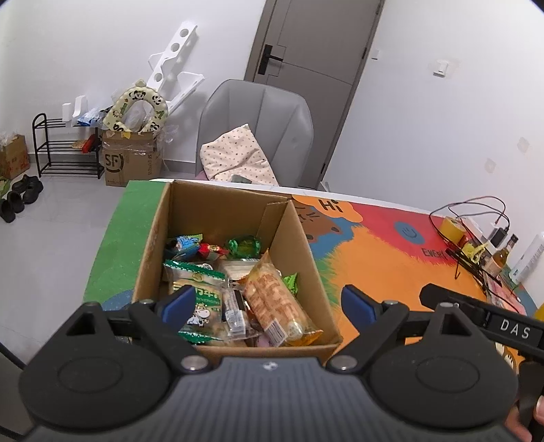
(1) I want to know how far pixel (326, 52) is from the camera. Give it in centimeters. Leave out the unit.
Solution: 155.8
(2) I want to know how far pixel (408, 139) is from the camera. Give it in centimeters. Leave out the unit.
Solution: 125.0
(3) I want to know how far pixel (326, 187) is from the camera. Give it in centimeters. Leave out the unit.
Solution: 212.0
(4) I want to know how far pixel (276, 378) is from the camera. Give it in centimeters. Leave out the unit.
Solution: 5.3
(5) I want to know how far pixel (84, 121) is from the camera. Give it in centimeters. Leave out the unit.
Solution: 127.7
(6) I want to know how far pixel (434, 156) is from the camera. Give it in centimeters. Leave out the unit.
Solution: 106.7
